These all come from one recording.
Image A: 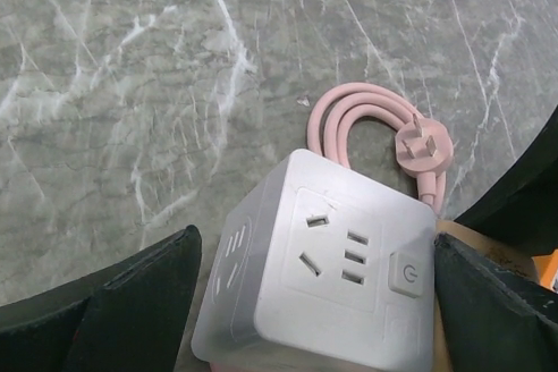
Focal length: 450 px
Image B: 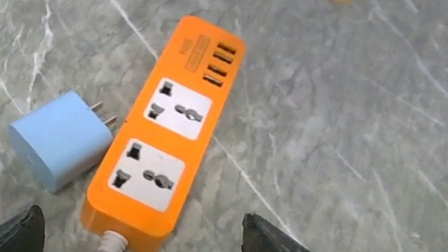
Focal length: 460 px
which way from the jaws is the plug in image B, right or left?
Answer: left
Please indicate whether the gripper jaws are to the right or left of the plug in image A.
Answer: left
